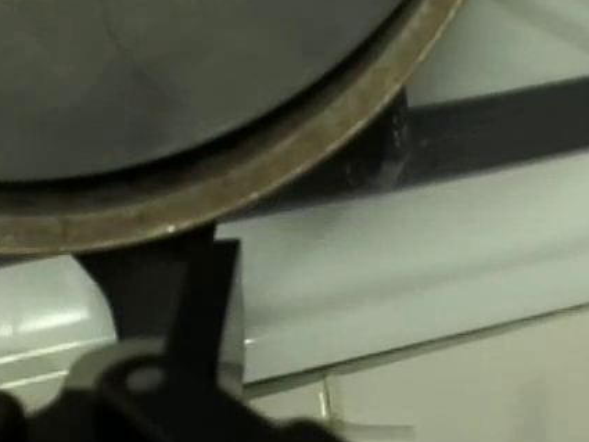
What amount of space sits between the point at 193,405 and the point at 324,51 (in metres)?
0.067

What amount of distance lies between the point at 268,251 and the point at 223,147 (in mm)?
99

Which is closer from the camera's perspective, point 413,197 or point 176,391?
point 176,391

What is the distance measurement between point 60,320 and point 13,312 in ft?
0.038

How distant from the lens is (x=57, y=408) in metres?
0.121

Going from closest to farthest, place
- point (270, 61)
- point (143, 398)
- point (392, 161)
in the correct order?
point (143, 398) → point (270, 61) → point (392, 161)

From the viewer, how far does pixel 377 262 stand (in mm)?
275

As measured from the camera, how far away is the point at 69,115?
0.500ft

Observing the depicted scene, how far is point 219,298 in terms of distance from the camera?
0.135 m

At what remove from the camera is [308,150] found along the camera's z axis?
0.175m

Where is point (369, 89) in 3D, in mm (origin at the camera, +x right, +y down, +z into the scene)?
(13, -23, 173)

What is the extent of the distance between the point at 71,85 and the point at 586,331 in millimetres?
192

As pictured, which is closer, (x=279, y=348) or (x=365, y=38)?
(x=365, y=38)

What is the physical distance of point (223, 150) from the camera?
0.562 feet

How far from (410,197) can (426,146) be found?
0.048ft

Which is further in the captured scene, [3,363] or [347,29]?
[3,363]

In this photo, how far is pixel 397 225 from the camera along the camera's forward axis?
10.79 inches

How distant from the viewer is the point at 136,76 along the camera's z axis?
0.152 meters

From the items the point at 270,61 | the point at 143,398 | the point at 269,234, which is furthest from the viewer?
the point at 269,234

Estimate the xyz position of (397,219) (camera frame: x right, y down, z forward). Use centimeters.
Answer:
(2.8, -0.1, 27.4)

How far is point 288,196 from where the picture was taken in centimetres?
26.1

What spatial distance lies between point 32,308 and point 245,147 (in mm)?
112

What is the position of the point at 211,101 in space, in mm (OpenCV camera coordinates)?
(-13, -19, 157)
